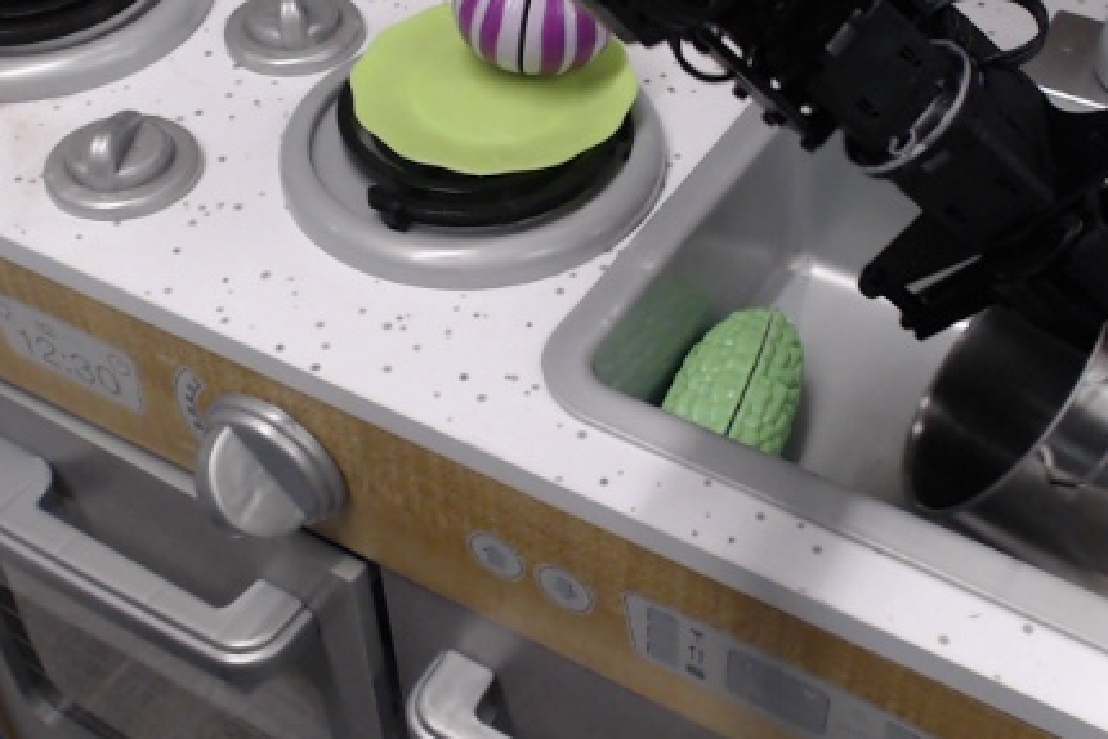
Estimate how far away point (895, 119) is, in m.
0.388
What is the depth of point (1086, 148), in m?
0.409
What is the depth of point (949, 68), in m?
0.388
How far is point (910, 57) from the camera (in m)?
0.382
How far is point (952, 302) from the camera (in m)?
0.449
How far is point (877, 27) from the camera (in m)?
0.375
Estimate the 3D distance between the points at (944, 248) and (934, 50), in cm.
6.5
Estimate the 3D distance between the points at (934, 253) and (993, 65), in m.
0.053
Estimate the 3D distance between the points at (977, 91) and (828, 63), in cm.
5.1
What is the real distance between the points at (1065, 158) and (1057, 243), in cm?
2.7
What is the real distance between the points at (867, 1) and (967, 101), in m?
0.037
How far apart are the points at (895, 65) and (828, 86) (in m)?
0.018
